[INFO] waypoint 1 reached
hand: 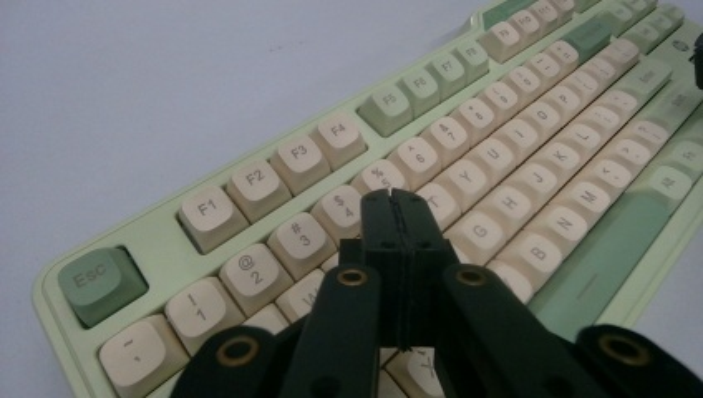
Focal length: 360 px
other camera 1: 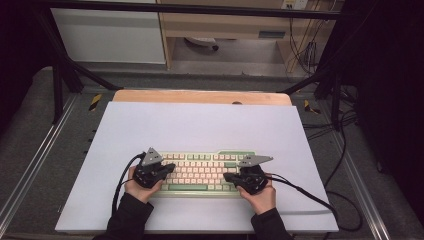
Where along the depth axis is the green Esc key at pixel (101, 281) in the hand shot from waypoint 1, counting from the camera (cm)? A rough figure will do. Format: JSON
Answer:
{"result_cm": 11}
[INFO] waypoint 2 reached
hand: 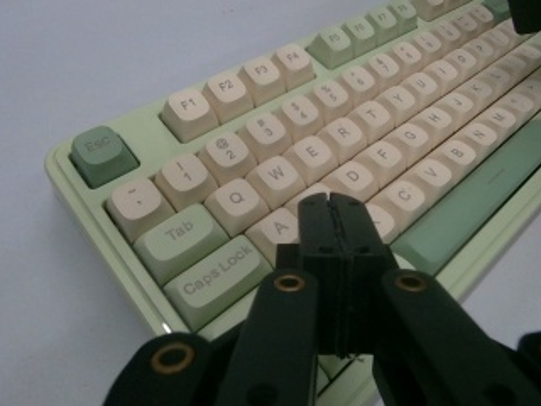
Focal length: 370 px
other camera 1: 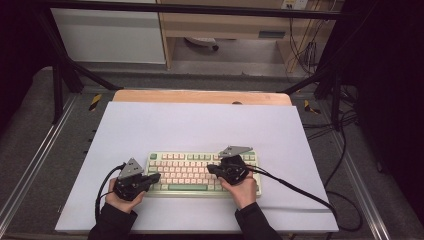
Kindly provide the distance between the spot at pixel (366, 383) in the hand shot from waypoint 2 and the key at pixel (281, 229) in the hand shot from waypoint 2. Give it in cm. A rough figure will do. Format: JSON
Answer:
{"result_cm": 6}
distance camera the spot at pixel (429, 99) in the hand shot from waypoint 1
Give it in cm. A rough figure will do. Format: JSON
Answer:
{"result_cm": 16}
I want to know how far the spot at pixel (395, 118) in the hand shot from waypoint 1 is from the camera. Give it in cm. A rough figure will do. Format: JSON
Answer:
{"result_cm": 15}
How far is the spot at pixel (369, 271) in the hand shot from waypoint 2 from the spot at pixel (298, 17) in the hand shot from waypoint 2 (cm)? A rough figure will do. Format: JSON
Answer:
{"result_cm": 24}
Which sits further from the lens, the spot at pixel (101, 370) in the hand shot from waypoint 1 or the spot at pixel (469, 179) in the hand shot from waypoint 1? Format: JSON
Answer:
{"result": "spot at pixel (469, 179) in the hand shot from waypoint 1"}
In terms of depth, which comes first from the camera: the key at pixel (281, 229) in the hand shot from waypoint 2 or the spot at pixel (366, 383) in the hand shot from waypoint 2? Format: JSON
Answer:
{"result": "spot at pixel (366, 383) in the hand shot from waypoint 2"}
